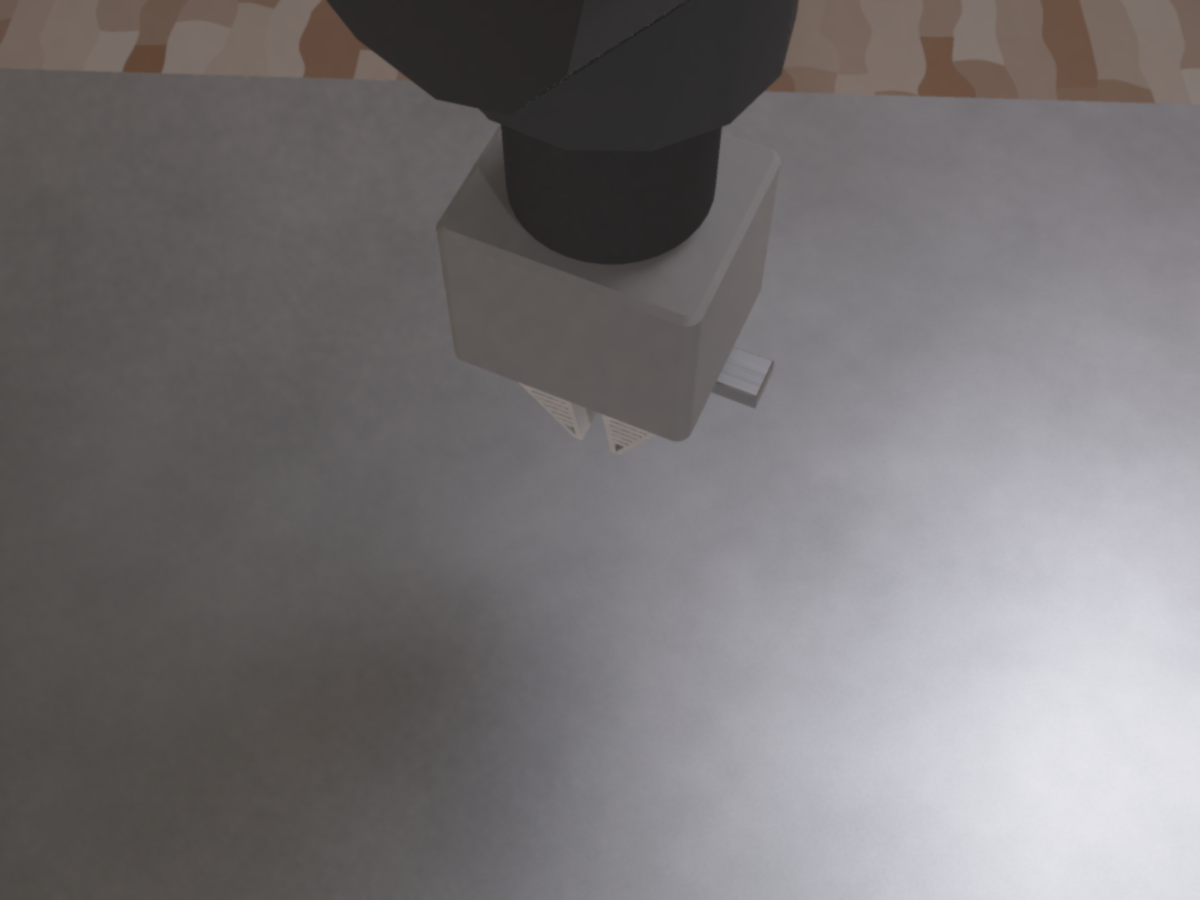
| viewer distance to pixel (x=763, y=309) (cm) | 58.3 |
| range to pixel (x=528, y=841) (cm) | 45.8 |
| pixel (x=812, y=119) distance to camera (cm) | 64.6 |
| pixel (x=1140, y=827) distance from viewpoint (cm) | 46.3 |
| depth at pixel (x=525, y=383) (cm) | 39.3 |
